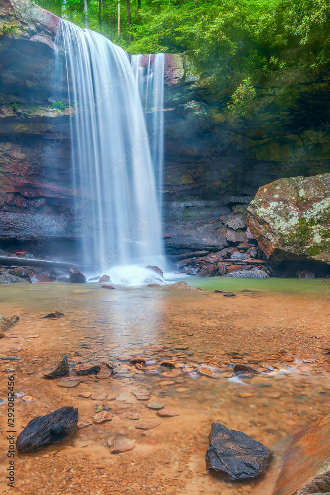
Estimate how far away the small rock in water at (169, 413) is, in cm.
174.4
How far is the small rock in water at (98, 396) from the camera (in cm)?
193.0
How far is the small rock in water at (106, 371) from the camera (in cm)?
228.7
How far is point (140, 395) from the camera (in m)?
1.972
